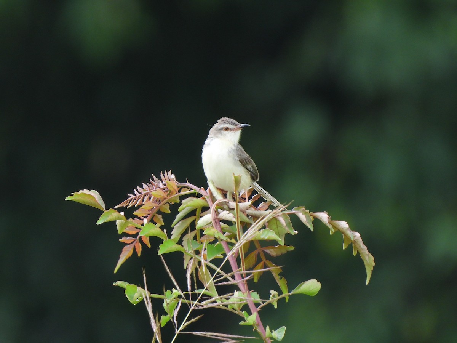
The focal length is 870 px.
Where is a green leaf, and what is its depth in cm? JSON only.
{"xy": [88, 198], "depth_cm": 71.3}
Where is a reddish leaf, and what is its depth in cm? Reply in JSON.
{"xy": [125, 255], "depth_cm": 72.8}
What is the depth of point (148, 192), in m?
0.756
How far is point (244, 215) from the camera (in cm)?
71.5
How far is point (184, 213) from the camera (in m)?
0.754
